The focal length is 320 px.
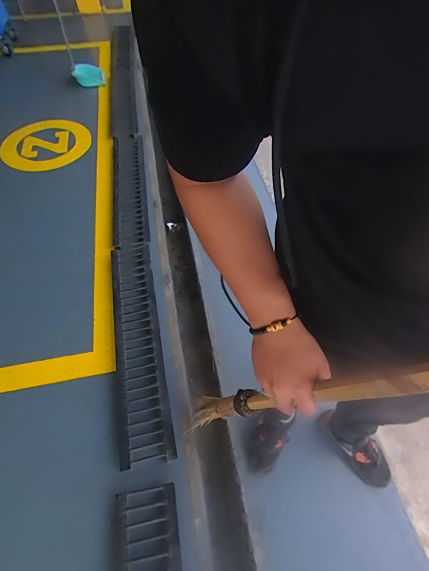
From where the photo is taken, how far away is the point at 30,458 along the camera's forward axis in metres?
1.189

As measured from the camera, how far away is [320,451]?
1.157 metres

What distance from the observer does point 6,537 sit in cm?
110.5

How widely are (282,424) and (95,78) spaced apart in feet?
8.199

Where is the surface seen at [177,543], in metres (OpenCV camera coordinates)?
(-0.110, 0.769, 0.958)

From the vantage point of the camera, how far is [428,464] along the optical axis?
44.06 inches

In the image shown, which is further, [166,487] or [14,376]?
[14,376]

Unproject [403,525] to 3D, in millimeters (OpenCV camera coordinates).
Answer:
(595, 756, 1013)

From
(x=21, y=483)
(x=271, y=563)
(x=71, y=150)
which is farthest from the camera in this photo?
(x=71, y=150)

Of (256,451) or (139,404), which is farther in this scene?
(139,404)

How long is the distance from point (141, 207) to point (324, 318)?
4.849 ft

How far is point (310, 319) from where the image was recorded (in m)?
0.407

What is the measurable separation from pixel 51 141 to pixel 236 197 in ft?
6.769

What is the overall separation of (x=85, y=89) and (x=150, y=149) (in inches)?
26.85

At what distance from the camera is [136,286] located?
1478mm

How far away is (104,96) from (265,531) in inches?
100.11

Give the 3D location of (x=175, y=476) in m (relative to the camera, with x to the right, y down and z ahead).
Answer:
(-0.129, 0.627, 1.053)

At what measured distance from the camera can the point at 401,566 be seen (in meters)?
0.970

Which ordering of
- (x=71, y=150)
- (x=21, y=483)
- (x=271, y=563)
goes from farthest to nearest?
(x=71, y=150)
(x=21, y=483)
(x=271, y=563)

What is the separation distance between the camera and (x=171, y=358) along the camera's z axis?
1293mm

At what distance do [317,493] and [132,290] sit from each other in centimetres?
105.5

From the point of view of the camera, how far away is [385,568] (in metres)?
0.971

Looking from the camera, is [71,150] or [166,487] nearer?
[166,487]
